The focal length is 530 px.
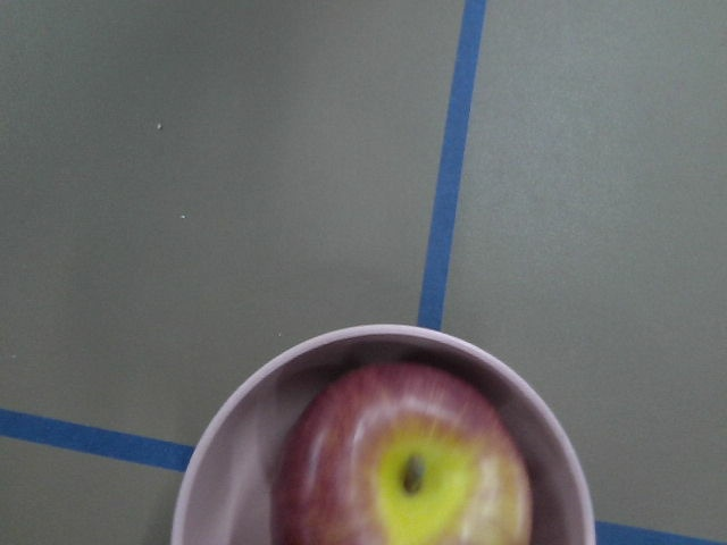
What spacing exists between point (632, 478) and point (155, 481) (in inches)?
7.21

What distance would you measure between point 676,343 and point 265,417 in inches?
6.57

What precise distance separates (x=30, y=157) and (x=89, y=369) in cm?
9.5

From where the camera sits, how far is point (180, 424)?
20.4cm

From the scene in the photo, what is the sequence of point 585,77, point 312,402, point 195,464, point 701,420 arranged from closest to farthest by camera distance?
point 195,464
point 312,402
point 701,420
point 585,77

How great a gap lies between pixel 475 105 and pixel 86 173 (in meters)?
0.170

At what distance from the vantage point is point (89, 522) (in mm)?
195

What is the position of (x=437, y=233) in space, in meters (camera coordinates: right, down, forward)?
(0.031, -0.017, 0.221)

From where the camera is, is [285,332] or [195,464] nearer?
[195,464]

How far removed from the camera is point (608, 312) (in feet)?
0.714

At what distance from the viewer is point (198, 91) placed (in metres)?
0.231

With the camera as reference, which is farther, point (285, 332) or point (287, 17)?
point (287, 17)

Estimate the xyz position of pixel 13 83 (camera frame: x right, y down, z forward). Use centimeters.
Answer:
(-15.3, -8.4, 22.9)

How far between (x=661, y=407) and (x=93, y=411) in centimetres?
22.3

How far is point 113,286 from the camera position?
21.3 cm

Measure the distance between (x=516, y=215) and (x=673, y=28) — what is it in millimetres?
119

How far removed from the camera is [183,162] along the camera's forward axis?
225 millimetres

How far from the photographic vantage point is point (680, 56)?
240mm

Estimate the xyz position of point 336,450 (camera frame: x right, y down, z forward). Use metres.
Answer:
(-0.008, 0.054, 0.162)

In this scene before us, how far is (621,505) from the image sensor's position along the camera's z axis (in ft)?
0.663

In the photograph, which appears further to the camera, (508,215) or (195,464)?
(508,215)

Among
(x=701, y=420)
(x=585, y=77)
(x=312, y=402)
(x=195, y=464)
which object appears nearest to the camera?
(x=195, y=464)

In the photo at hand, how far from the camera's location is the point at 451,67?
23.6 centimetres
